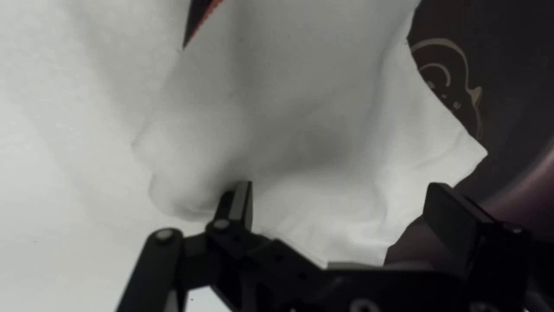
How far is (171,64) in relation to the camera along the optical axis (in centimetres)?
19.6

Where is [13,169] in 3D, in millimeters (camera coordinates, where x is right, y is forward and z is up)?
(-176, 212, -9)

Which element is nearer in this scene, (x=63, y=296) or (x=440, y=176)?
(x=440, y=176)

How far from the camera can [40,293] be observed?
257 mm

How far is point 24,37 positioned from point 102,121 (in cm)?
6.0

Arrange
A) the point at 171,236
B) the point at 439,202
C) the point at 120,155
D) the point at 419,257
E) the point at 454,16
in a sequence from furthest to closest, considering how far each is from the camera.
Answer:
1. the point at 419,257
2. the point at 120,155
3. the point at 454,16
4. the point at 439,202
5. the point at 171,236

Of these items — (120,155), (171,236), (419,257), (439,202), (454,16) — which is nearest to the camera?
(171,236)

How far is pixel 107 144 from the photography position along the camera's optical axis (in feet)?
0.697

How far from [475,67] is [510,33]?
0.091 ft

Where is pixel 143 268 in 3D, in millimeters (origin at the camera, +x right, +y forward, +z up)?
(-40, 94, -33)

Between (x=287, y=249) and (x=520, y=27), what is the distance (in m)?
0.209

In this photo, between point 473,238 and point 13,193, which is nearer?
point 473,238

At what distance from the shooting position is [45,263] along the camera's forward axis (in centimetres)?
24.6

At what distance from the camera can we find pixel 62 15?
0.178 meters

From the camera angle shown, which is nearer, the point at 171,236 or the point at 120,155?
the point at 171,236

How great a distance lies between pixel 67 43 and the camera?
0.184 meters

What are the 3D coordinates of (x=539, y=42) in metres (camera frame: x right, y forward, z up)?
(0.165, 0.201, 0.072)

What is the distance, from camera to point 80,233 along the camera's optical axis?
238mm

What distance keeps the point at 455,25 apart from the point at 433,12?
0.70 inches

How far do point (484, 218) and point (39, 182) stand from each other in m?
0.261

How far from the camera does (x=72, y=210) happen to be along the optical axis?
230 millimetres

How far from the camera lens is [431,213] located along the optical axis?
15.3 centimetres

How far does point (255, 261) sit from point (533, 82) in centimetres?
22.8
